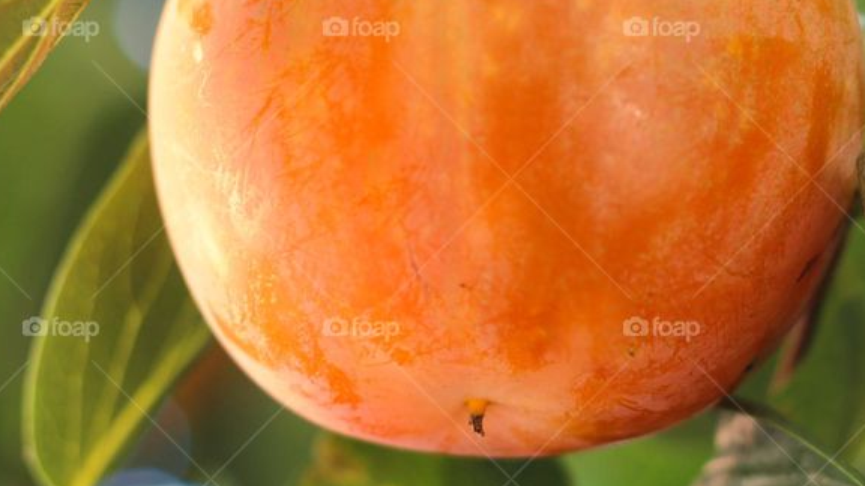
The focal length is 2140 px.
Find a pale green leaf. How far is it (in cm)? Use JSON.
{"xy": [107, 338], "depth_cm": 26.0}
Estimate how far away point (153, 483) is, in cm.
36.0
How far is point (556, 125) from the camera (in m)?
0.198
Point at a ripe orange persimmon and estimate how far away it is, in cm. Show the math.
Position in the image: (505, 135)
Endpoints: (162, 195), (859, 81)
Apparent span = sqrt((859 - 162)**2 + (195 - 81)**2) = 706 px
Physical span ~ 6.7 cm
Depth = focal length * physical span / apparent span = 2140 * 6.7 / 706 = 20.3 cm
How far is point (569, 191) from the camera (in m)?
0.198
